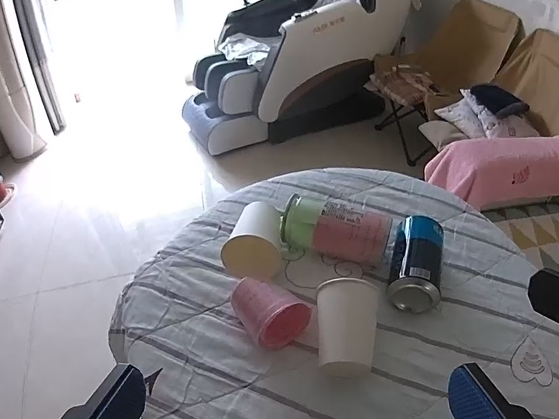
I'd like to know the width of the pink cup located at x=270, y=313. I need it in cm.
5.7

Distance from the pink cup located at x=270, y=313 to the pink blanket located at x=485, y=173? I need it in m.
0.840

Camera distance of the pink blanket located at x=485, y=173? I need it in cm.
91.9

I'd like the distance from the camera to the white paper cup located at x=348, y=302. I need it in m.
0.367

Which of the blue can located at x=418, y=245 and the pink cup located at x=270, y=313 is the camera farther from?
blue can

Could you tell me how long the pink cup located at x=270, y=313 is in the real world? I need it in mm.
84

